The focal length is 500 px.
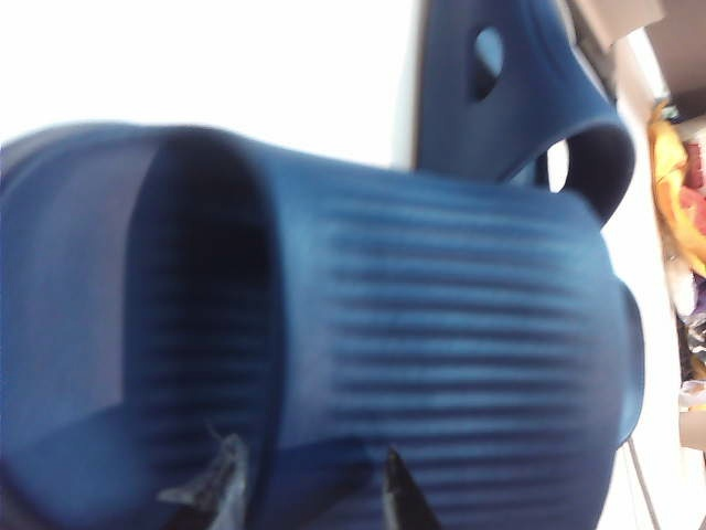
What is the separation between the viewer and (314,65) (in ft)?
0.622

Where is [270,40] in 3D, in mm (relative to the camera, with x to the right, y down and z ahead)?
(-32, -78, 173)

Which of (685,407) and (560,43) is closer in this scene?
(560,43)

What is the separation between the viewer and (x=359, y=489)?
4.01 inches

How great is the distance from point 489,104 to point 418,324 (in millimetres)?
146

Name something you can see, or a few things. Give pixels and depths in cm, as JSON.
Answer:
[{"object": "ridged strap", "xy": [441, 310], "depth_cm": 11.1}]

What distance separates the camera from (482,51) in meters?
0.229

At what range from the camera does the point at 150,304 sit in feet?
0.365

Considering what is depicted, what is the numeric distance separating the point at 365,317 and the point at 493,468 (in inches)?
1.80

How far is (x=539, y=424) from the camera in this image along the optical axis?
0.386 ft

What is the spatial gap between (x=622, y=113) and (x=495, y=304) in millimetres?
612

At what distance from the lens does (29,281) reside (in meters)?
0.096

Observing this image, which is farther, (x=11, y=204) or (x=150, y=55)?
(x=150, y=55)

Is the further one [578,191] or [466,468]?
[578,191]

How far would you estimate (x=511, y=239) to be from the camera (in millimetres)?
122

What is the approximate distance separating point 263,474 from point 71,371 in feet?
0.143

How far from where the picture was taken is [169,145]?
11.1cm

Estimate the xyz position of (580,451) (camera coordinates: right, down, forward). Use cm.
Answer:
(5.3, 4.5, 12.2)
